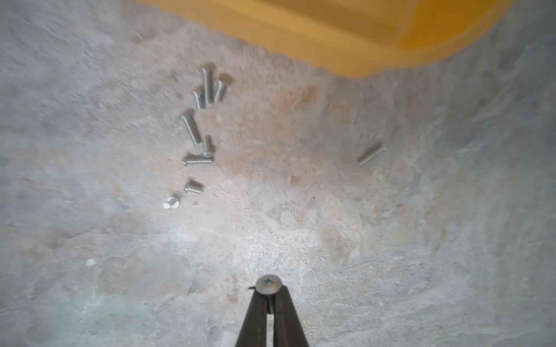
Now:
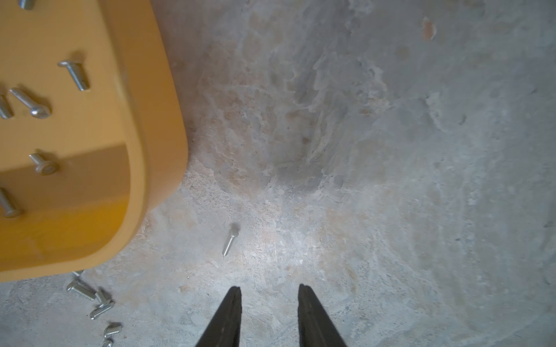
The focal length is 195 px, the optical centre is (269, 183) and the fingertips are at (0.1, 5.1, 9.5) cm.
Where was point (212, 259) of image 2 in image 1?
[341, 165]
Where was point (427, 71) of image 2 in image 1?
out of view
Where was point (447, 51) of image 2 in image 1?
out of view
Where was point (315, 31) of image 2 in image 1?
out of view
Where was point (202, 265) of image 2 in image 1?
[328, 165]
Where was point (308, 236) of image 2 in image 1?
[433, 184]
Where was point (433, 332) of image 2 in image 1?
[469, 313]
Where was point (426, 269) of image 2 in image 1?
[496, 256]
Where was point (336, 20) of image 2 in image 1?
out of view
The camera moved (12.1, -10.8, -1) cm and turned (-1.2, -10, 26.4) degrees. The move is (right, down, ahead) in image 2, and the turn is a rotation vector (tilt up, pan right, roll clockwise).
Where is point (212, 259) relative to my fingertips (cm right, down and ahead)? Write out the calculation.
In image 1: (341, 165)
Lens distortion: small
Without the rotation = (341, 165) rotated by (1.2, 10, -26.4) degrees = (363, 119)
Shift in x = 363 − 212 = 151 px
Pixels from centre = 363 − 269 = 94 px
Depth = (focal length × move right − pixels from centre × move ahead) ÷ shift = (195 × 12.1 − 94 × (-1)) ÷ 151 = (2359.5 − (-94)) ÷ 151 = 2453.5 ÷ 151 = 16.2 cm
Right of the camera ≈ -4.7 cm
Down from the camera ≈ 5.9 cm
From the fingertips = (right, down, depth) − fingertips = (-4.7, 5.9, 16.2) − (0.1, 5.1, 9.5) = (-4.8, 0.8, 6.7) cm
Would the fingertips close on that exact spot? no
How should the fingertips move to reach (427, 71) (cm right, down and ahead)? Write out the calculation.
In image 1: out of view, so can't triangulate
Depth ≈ 11.7 cm
Right of the camera ≈ 9.5 cm
Down from the camera ≈ -6.3 cm
From the fingertips = (right, down, depth) − fingertips = (9.5, -6.3, 11.7) − (0.1, 5.1, 9.5) = (9.4, -11.4, 2.2) cm
Would the fingertips close on that exact spot? no
